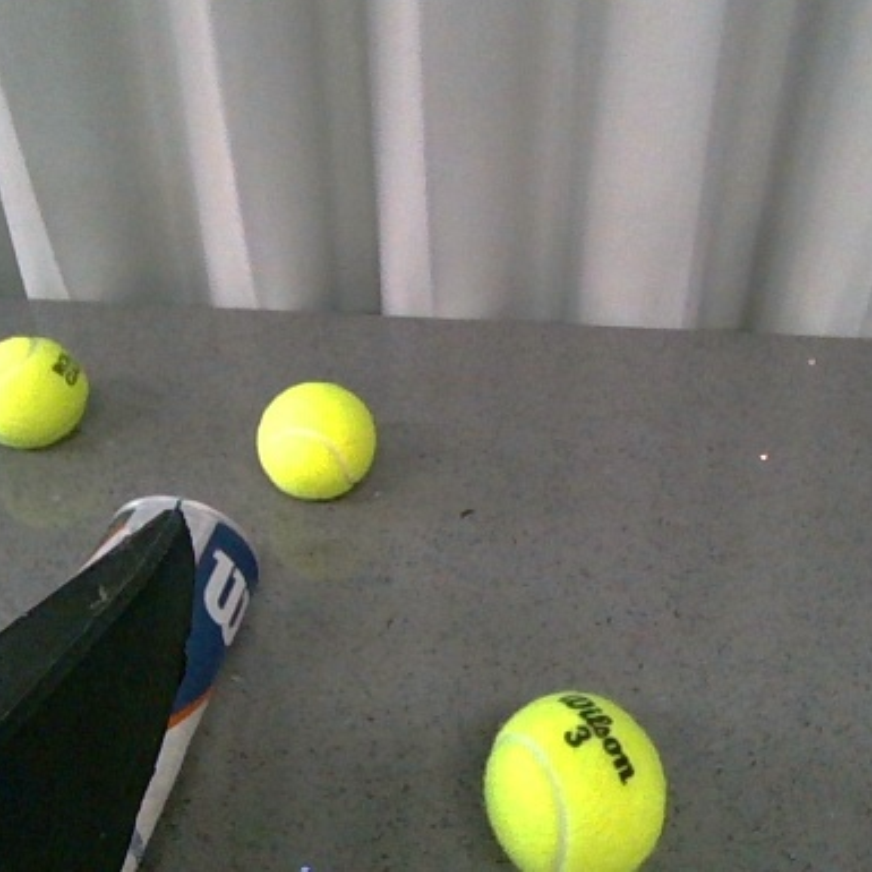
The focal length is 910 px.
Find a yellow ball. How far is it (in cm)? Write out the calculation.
Location: (574, 771)
Edge pixels: (485, 781), (664, 781)
Size in pixels = 664 - 485 = 179 px
Real size ≈ 6.7 cm
Depth = focal length × real size / size in pixels = 910 × 6.7 / 179 = 34.1 cm
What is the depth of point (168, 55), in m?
0.654
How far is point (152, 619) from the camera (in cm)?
9.0
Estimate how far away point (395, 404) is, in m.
0.619
